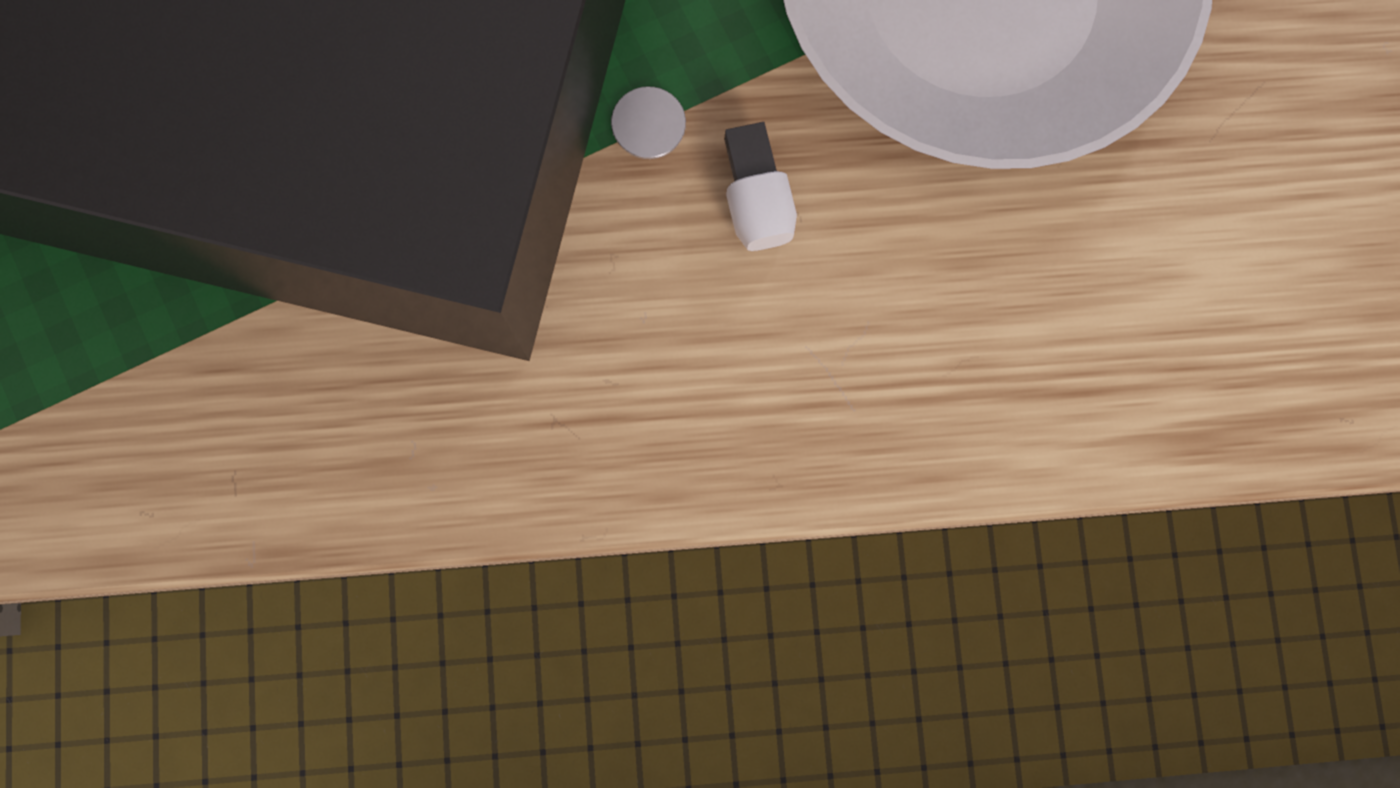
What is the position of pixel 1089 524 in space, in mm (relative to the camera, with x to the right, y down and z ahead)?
(353, 118, 1097)

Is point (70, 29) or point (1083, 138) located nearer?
point (70, 29)

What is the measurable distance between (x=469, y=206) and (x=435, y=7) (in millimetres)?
57

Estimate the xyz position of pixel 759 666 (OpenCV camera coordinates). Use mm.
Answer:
(53, 240, 1069)

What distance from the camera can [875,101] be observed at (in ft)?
1.27

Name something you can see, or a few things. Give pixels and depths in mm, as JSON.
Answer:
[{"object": "plug", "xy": [758, 190], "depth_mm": 381}]

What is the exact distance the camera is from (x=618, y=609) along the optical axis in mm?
1072

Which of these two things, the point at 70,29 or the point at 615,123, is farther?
the point at 615,123

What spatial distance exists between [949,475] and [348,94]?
0.21m

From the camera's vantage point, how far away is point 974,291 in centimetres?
39.8

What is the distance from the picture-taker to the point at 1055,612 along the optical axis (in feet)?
3.56

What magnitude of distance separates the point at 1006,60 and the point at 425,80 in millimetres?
196

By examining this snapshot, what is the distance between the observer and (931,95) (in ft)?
1.31

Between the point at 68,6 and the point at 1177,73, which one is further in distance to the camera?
the point at 1177,73

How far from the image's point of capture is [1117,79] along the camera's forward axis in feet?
1.30

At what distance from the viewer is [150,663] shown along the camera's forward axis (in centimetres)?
105.3

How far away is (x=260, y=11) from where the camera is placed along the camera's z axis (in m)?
0.33

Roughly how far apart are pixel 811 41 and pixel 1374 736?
984 mm
